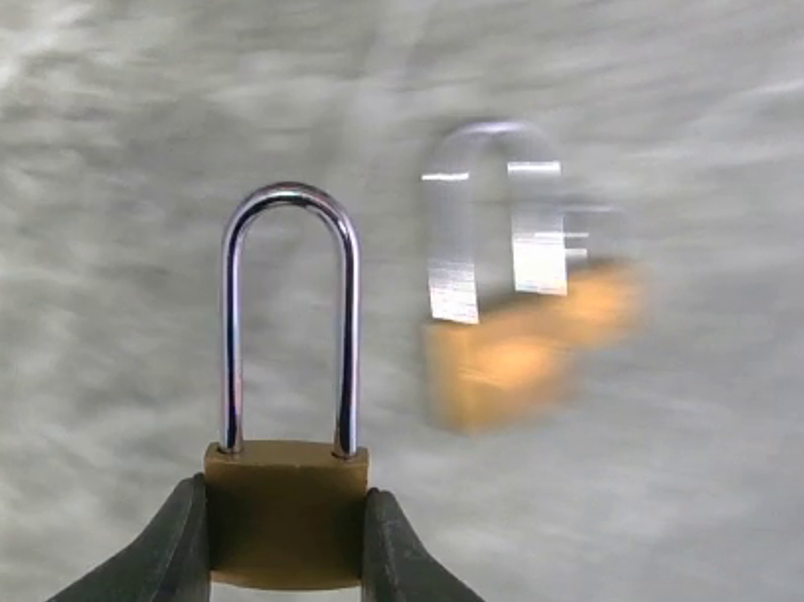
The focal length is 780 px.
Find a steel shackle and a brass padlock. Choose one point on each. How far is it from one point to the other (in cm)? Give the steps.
Steel shackle: at (281, 194), depth ≈ 12.6 cm
Brass padlock: at (285, 496), depth ≈ 13.8 cm
Difference in the image plane ≈ 5.1 cm
Depth difference = 13.8 − 12.6 = 1.2 cm
Total distance = √(difference in the image plane² + depth difference²) = √(5.1² + 1.2²) = 5.2 cm
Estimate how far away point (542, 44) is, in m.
0.29
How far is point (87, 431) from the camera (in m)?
0.26
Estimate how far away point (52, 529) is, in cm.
26.1
